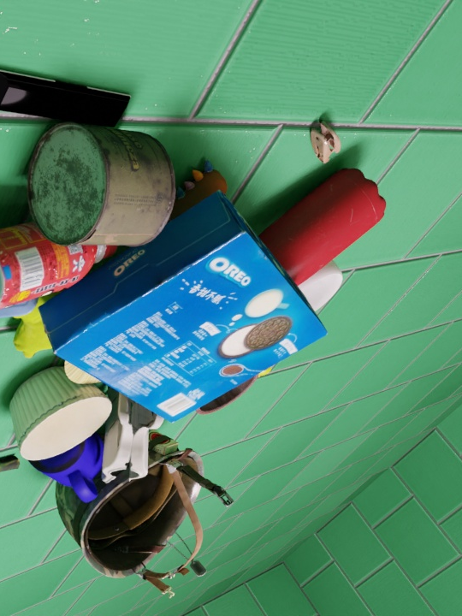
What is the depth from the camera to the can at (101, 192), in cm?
59.6
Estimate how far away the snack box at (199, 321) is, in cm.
74.8
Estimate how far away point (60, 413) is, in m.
0.86
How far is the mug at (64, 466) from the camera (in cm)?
96.6
